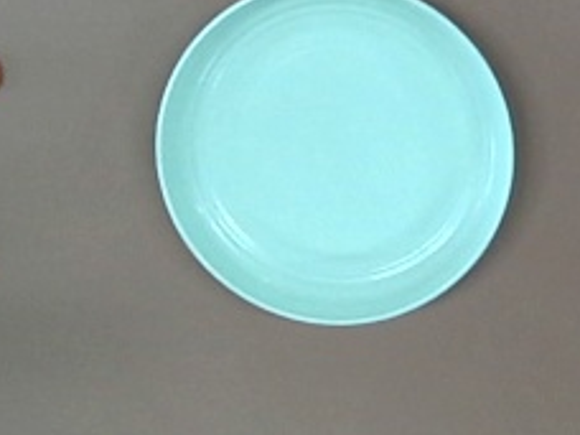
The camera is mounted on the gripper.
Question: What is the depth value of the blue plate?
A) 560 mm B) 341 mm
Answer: A)

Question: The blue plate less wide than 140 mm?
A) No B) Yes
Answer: A)

